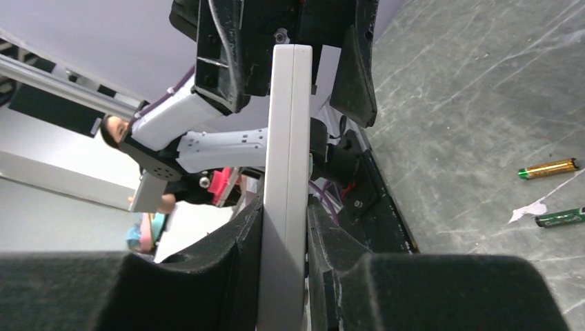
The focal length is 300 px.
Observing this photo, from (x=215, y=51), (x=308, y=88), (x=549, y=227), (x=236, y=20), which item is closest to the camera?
(x=308, y=88)

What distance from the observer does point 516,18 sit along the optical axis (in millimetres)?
360

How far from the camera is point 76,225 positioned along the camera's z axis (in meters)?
2.826

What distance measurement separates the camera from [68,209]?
9.522 ft

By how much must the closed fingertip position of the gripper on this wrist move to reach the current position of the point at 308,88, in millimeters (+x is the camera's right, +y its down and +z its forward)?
(10, -54, -9)

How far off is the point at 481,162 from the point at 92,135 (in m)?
0.977

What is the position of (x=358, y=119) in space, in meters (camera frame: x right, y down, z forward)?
(0.044, -0.032, 0.216)

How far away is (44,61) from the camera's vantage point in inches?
29.57

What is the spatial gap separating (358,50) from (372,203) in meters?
0.287

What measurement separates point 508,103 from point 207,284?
0.381 m

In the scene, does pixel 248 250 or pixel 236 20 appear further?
pixel 236 20

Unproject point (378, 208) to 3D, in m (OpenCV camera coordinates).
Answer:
(0.123, 0.068, 0.456)

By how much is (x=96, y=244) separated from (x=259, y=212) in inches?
131.48

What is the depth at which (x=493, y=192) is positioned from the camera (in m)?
0.308

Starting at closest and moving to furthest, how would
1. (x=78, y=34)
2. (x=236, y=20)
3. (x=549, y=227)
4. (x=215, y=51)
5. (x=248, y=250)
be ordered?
(x=248, y=250) < (x=236, y=20) < (x=215, y=51) < (x=549, y=227) < (x=78, y=34)

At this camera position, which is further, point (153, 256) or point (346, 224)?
point (153, 256)

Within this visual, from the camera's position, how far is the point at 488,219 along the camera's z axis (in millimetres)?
302

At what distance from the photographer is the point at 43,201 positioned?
284.9 cm

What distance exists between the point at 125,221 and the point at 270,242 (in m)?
3.492

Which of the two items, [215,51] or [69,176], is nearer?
[215,51]

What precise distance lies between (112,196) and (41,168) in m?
0.657

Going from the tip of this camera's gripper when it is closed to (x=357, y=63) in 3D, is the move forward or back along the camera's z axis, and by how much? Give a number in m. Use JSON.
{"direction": "forward", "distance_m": 0.074}

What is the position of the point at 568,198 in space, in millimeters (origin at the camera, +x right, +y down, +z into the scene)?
(227, 29, 248)

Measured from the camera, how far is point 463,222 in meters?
0.325

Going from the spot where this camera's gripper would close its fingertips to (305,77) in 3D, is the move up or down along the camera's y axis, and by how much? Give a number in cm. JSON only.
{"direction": "up", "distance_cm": 5.9}

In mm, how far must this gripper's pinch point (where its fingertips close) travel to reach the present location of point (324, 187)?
458

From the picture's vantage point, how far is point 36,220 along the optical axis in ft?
8.829
